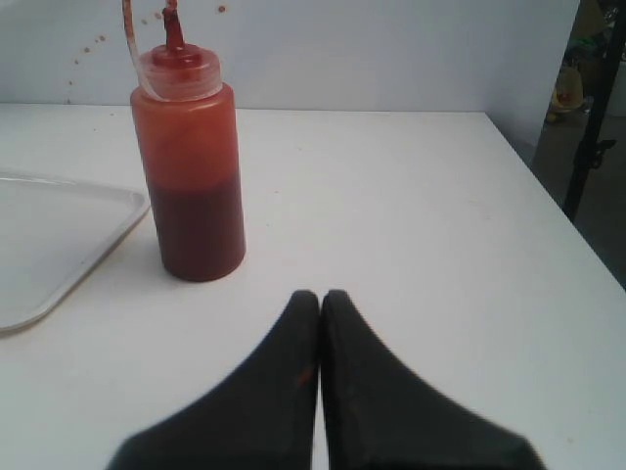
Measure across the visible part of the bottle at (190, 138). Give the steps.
Real size ≈ 6.6 cm
Edges: (138, 143), (237, 134)
Apparent size = √((237 − 138)² + (143 − 134)²) = 99 px
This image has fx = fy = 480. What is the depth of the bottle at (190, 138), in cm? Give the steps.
Distance = focal length × real size ÷ apparent size = 480 × 6.6 ÷ 99 = 32.0 cm
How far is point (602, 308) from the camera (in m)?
0.371
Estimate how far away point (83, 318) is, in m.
0.348
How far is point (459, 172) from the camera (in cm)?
54.8
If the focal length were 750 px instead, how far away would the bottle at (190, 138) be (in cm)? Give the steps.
Distance = focal length × real size ÷ apparent size = 750 × 6.6 ÷ 99 = 50.0 cm
